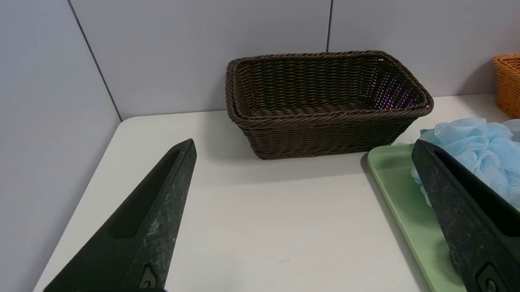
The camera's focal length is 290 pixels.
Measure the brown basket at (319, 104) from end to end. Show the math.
Real size ≈ 29.1 cm
Opposite edges: (227, 109), (430, 96)
Size in pixels = √((430 − 227)² + (109 − 96)²) = 203 px
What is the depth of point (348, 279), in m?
0.320
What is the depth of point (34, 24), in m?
0.361
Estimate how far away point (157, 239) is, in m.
0.080
